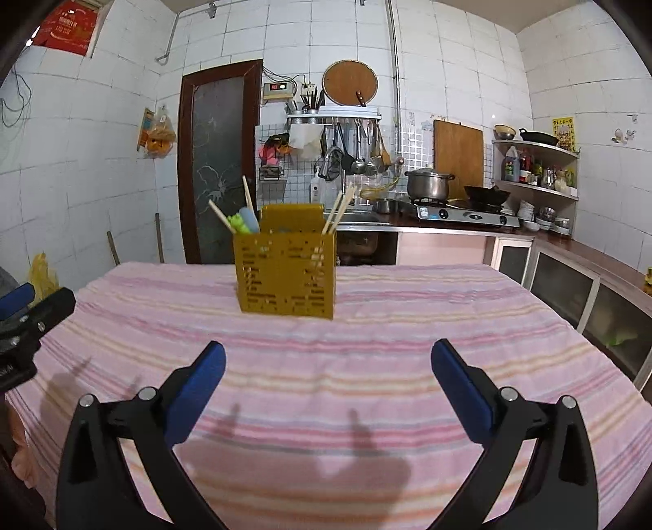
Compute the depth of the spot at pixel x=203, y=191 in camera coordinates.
Roughly 163 centimeters.
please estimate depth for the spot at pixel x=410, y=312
Roughly 38 centimeters.
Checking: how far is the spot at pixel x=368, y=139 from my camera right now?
Roughly 145 centimeters.
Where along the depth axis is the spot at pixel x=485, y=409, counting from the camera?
Roughly 6 centimeters.
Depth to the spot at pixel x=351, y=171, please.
Roughly 145 centimeters.
